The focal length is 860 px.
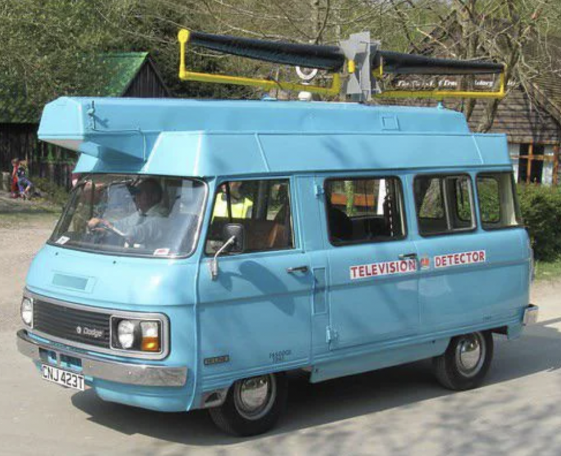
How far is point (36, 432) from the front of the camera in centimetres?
659

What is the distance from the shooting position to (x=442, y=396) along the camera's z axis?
807 cm

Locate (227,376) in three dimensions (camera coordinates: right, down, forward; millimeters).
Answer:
(-383, 1065, 6203)

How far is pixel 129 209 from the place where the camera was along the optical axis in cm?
652

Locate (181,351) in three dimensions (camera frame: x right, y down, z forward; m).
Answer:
(-0.68, 0.85, 5.96)

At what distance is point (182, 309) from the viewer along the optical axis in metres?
5.97

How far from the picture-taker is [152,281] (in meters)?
5.96

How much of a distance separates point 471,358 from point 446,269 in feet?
3.61

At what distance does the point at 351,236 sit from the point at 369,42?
2425mm

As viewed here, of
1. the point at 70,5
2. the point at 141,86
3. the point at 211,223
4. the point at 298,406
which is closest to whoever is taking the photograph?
the point at 211,223

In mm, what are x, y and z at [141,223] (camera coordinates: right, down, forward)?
(-1034, -37, 6414)

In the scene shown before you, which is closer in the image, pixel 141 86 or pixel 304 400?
pixel 304 400

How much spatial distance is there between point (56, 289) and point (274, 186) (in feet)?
5.99

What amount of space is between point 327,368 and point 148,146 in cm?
225

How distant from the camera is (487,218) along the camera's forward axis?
8.30m

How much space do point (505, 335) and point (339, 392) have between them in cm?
193

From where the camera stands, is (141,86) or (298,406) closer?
(298,406)

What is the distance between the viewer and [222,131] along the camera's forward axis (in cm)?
640

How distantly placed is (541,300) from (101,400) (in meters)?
8.11

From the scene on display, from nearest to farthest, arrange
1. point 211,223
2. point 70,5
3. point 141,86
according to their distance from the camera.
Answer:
point 211,223, point 70,5, point 141,86

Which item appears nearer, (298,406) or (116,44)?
(298,406)

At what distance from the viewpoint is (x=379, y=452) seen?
6.35 m

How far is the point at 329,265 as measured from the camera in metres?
6.85
